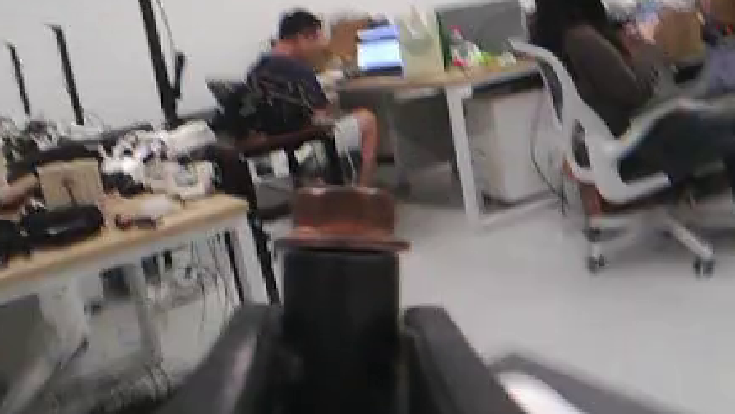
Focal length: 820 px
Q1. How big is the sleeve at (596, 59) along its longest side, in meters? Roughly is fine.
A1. 0.3

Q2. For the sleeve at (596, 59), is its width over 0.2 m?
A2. no

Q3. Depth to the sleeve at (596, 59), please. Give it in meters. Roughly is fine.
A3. 2.8

